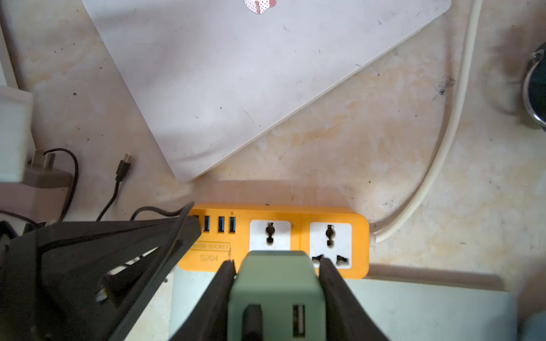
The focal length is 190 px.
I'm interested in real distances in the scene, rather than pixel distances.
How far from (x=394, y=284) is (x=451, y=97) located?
17.8cm

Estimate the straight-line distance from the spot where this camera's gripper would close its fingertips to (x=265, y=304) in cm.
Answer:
2.2

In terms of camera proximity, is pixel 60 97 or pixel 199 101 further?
pixel 60 97

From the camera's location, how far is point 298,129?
19.3 centimetres

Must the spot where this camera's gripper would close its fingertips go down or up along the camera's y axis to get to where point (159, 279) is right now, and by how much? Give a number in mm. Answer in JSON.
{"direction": "down", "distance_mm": 21}

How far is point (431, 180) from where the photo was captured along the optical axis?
0.182 m

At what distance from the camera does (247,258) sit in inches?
3.94

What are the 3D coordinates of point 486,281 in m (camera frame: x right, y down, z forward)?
(0.198, 0.099, 0.178)

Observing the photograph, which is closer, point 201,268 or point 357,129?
point 201,268

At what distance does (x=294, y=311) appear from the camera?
7.5cm

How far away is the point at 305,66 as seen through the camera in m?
0.182

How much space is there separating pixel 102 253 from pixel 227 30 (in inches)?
7.66

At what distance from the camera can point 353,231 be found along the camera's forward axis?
15.7cm

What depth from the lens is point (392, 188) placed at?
186mm

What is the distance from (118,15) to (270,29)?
0.518 feet

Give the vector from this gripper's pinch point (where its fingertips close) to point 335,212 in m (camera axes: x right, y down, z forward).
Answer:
(0.051, -0.016, 0.065)

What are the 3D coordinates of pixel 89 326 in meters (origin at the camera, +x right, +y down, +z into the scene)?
(-0.095, 0.076, 0.098)

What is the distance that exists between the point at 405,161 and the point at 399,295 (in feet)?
0.371

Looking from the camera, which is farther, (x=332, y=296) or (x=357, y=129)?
(x=357, y=129)

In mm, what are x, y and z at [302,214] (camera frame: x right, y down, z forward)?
(23, 36, 159)

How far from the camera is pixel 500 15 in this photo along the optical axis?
7.54 inches

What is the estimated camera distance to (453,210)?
7.21 inches

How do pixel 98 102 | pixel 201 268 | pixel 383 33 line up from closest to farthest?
pixel 201 268 < pixel 383 33 < pixel 98 102

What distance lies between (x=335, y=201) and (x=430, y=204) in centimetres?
9.0

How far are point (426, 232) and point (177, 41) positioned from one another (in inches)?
11.73

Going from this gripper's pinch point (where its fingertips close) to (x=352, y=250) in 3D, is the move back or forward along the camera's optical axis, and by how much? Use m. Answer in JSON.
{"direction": "forward", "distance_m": 0.061}

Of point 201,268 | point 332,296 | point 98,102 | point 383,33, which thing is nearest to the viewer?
point 332,296
